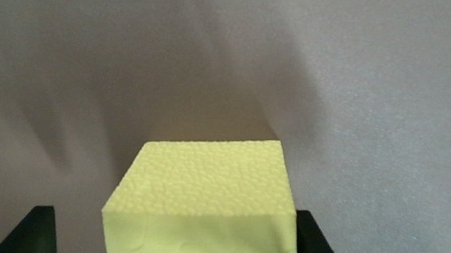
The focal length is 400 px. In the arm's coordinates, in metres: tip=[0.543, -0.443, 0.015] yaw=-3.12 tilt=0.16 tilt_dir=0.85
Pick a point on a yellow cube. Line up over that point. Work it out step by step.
Yellow cube: pixel (200, 228)
Where the gripper would land: (173, 230)
Gap right in the image ≈ 0.016 m
Gap up in the image ≈ 0.026 m
Image right, in the arm's axes = (cos(yaw), sin(yaw)) = (cos(-3.12), sin(-3.12)) = (-1.000, -0.022)
Image up, in the arm's axes = (-sin(yaw), cos(yaw)) = (0.022, -1.000)
Move = gap right · image right + gap up · image up = 0.016 · (-1.000, -0.022) + 0.026 · (0.022, -1.000) = (-0.015, -0.026) m
Goal = tip + move = (0.543, -0.443) + (-0.015, -0.026) = (0.528, -0.469) m
Distance to move = √((-0.015)² + (-0.026)²) = 0.030 m
Lined up before moving (within 0.02 m)? 0.030 ≥ 0.02, so no
